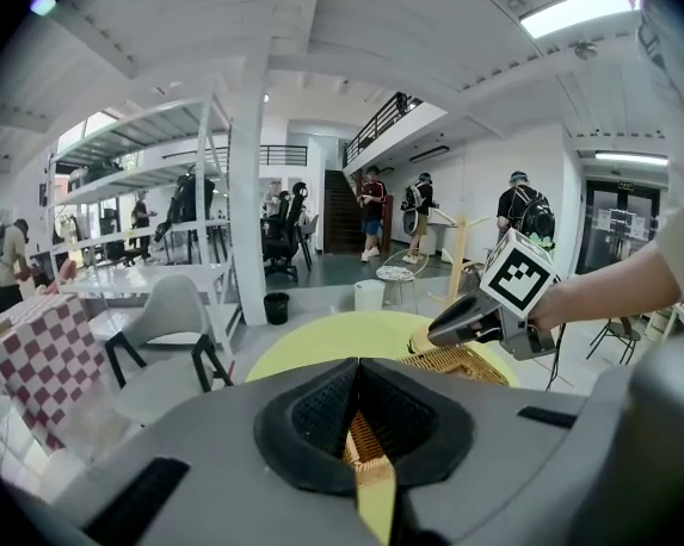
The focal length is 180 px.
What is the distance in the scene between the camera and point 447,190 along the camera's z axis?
3.367 meters

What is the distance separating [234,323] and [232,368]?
1.479 ft

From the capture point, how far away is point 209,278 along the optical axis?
1090 mm

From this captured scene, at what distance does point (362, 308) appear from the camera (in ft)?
5.848

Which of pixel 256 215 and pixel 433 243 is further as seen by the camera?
pixel 433 243

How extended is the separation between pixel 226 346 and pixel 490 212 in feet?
13.459

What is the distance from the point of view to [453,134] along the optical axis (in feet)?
8.397

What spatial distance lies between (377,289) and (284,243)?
3.584 feet

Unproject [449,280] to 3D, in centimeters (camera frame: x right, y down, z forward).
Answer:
(159.6, 12.3, 241.9)

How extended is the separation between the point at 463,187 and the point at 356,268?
9.131 feet

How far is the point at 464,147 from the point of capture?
8.825 feet

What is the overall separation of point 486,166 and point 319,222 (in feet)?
10.970

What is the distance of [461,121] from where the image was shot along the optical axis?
206.2 centimetres

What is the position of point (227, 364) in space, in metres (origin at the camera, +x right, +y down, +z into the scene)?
(-0.895, 0.706, 1.205)

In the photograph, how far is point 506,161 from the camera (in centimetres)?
199.5

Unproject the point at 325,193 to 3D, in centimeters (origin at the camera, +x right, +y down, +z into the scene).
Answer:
(-33.9, -154.0, 332.8)

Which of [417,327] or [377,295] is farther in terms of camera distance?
[377,295]

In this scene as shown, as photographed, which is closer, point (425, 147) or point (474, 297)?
point (474, 297)

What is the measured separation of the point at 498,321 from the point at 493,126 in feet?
11.352

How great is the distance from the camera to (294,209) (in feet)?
6.221

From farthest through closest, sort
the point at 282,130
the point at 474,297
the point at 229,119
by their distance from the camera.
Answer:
1. the point at 282,130
2. the point at 229,119
3. the point at 474,297

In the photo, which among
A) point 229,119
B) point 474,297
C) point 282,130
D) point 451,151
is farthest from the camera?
point 282,130

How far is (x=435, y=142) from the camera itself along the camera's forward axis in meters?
3.034
